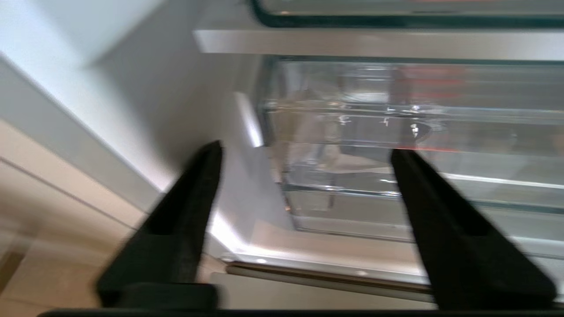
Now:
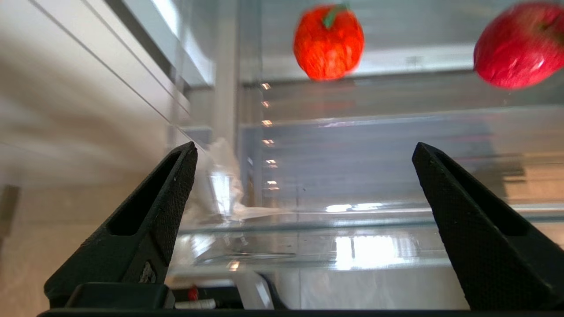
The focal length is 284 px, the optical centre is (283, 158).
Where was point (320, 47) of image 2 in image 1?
out of view
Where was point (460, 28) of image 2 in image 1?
out of view
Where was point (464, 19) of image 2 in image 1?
out of view
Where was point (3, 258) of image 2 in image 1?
out of view
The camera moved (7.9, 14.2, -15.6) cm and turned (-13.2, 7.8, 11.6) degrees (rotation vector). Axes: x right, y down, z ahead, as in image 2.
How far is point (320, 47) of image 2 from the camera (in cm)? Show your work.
In image 1: out of view, so can't triangulate
Depth ~ 30.5 cm
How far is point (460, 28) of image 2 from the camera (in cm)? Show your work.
In image 1: out of view, so can't triangulate
Depth ~ 35.0 cm
